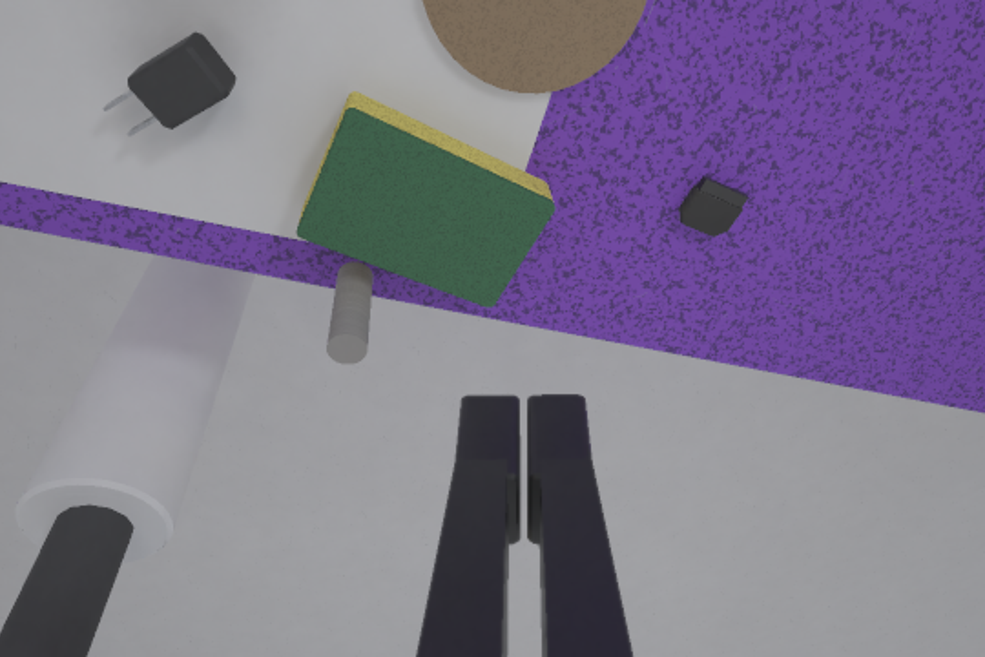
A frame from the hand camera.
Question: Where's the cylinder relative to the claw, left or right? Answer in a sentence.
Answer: The cylinder is positioned to the gripper's left.

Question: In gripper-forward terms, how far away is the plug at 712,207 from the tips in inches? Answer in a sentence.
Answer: Moving straight along its axis, the tool tip reaches the level of the plug at 712,207 after 10.0 inches.

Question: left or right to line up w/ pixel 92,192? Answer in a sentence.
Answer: In this image, pixel 92,192 sits on the gripper's left.

